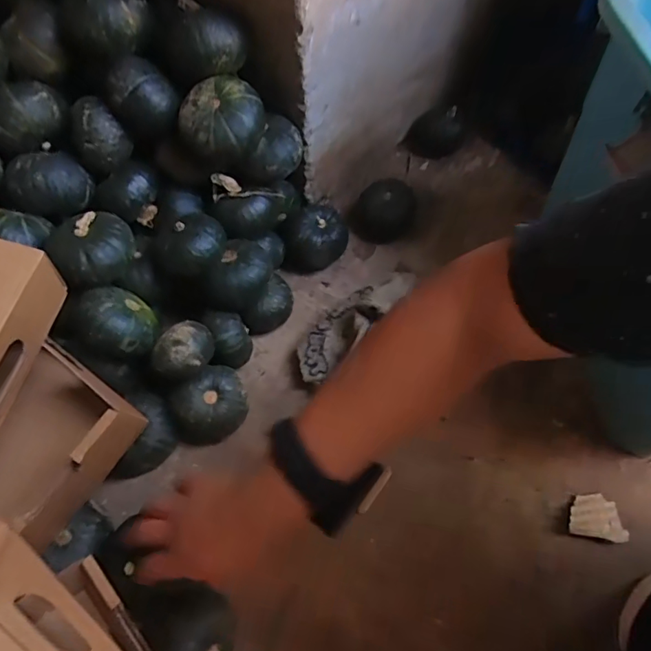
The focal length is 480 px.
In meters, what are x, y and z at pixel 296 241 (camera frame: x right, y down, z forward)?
(-0.039, -0.112, 0.639)

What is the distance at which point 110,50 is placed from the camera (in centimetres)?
48.1

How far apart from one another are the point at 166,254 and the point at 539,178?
1.993 feet

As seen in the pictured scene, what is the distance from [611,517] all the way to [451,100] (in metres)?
0.663

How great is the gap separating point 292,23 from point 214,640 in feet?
1.902

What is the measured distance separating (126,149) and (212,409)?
30.7 cm

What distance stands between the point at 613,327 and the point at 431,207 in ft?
1.561

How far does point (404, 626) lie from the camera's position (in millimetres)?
491

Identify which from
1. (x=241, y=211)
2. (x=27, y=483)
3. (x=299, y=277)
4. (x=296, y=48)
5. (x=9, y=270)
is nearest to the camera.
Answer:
(x=9, y=270)

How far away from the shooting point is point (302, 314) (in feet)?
2.142

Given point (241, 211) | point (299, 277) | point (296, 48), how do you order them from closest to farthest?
point (296, 48)
point (241, 211)
point (299, 277)

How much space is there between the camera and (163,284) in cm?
54.7

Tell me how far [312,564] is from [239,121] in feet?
1.534

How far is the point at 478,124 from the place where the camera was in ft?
2.858

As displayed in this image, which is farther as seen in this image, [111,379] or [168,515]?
[111,379]

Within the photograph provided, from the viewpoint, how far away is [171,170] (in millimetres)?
568

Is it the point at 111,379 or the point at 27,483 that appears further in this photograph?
the point at 111,379

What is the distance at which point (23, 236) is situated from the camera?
51.2 centimetres

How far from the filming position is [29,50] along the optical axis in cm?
49.7

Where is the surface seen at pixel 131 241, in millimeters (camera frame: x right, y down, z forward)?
(-214, -92, 532)

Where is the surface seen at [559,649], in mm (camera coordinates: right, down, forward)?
(230, 320, 476)

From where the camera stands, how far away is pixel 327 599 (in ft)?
1.621

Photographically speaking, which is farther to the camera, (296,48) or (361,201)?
(361,201)
